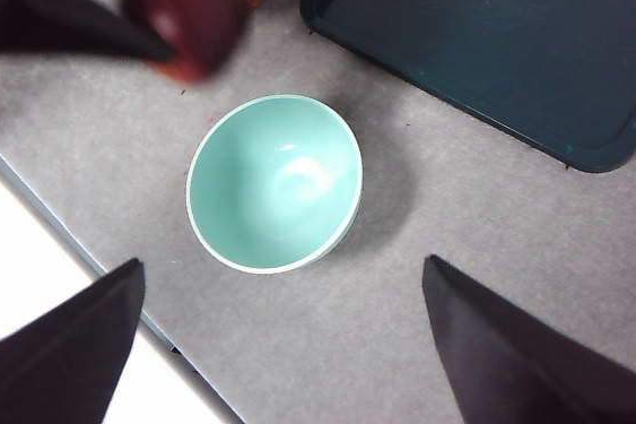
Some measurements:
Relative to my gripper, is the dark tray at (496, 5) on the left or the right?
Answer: right
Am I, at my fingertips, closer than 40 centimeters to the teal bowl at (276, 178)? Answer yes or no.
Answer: Yes
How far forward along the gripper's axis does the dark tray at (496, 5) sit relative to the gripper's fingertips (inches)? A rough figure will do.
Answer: 11
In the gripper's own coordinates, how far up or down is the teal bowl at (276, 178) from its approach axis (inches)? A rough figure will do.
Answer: 3 down
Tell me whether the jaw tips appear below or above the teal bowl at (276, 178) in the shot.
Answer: Below
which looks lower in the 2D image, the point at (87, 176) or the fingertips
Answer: The fingertips
